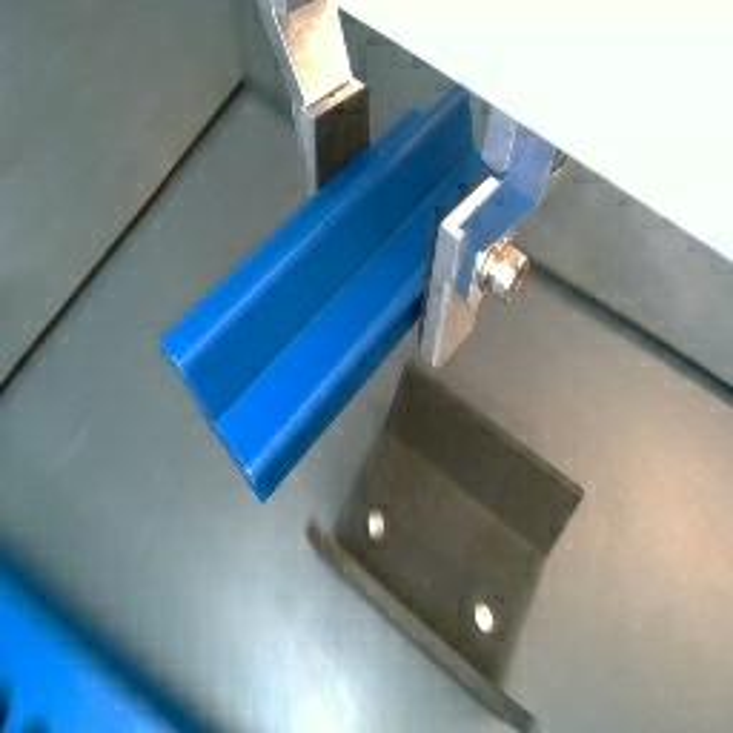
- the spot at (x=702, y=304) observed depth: 30.5 cm
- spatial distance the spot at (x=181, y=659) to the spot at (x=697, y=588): 31.7 cm
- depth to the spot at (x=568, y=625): 26.9 cm
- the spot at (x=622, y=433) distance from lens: 30.6 cm
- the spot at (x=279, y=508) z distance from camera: 29.8 cm
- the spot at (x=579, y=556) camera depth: 28.1 cm
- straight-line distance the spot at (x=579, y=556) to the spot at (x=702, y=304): 15.7 cm
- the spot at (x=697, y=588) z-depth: 27.3 cm
